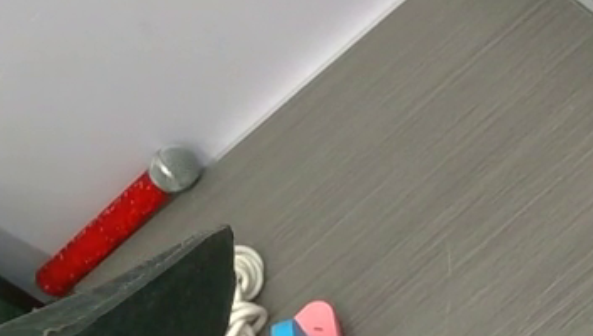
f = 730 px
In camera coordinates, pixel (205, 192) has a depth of 33.2 inches.
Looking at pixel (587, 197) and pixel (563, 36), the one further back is pixel (563, 36).
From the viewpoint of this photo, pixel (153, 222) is 34.4 inches away.
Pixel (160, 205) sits 34.2 inches from the camera.
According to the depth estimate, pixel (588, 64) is 23.9 inches from the camera.
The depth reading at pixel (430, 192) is 25.3 inches.
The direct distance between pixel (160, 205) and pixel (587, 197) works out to 19.6 inches.
